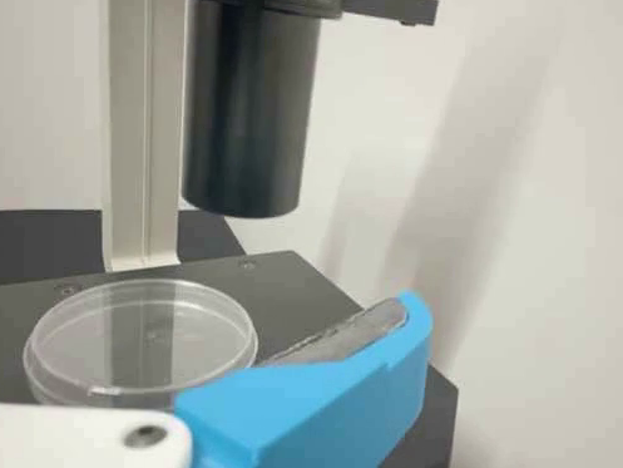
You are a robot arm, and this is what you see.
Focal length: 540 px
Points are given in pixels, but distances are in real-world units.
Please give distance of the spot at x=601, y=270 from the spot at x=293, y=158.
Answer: 5.4 inches
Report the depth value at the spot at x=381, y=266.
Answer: 15.2 inches
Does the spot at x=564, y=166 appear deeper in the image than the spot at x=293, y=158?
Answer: Yes
